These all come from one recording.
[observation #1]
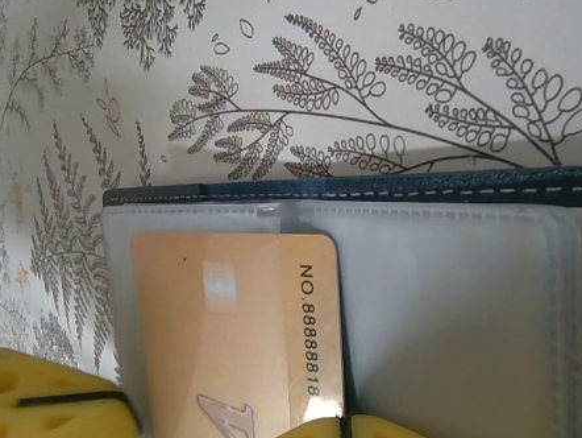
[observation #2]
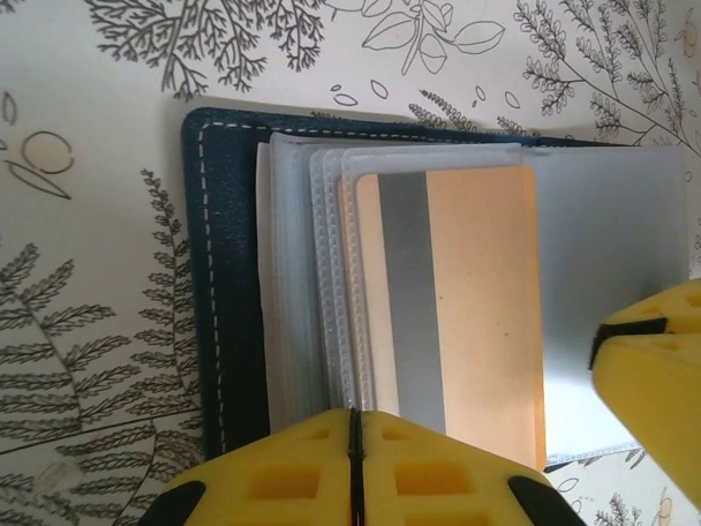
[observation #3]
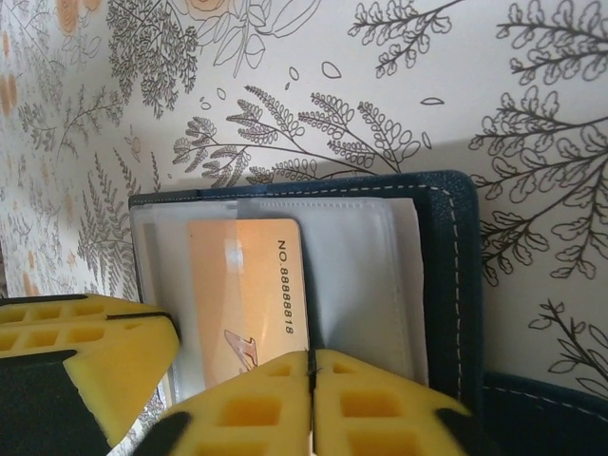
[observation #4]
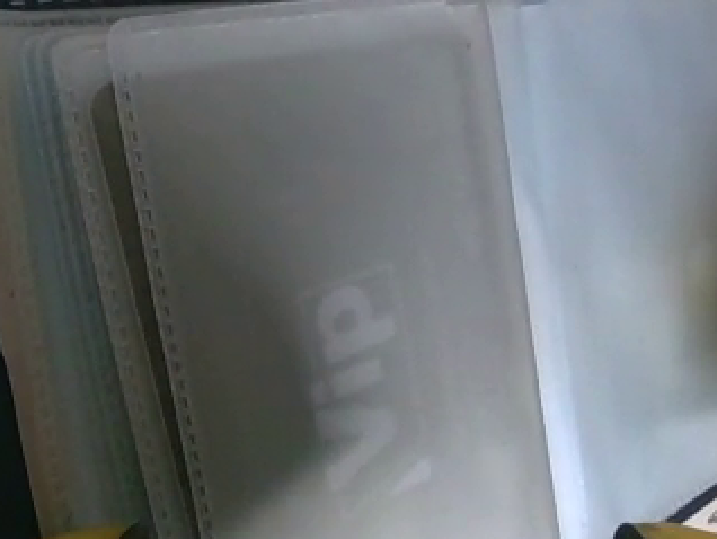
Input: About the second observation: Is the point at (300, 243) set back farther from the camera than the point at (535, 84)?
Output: No.
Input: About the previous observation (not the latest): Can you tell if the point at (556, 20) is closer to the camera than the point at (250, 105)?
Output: Yes.
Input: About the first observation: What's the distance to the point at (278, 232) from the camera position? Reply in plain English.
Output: Approximately 0.103 m.
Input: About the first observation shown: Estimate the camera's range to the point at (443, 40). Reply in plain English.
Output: 0.077 m, roughly.
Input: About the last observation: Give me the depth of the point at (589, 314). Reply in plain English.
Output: That's 0.141 m.
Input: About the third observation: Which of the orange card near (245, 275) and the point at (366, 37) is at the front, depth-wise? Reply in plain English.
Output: The point at (366, 37) is in front.
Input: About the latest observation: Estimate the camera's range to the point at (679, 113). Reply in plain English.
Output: The camera is 0.153 m from the point at (679, 113).
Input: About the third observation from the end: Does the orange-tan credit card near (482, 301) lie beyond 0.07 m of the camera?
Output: Yes.
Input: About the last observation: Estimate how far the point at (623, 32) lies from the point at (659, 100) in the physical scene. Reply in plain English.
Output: 0.014 m
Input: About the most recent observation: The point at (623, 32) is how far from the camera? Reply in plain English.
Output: It's 0.143 m away.
